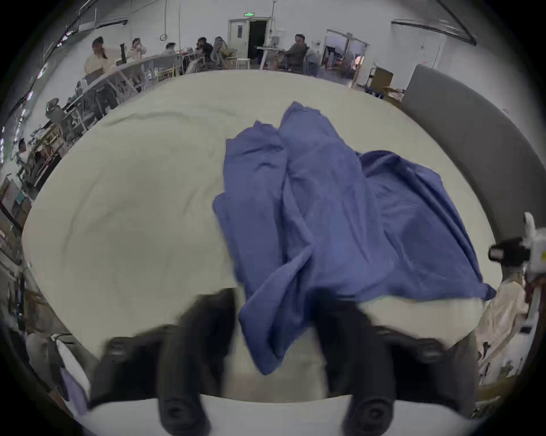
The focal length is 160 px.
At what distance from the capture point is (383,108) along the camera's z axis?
2.191 feet
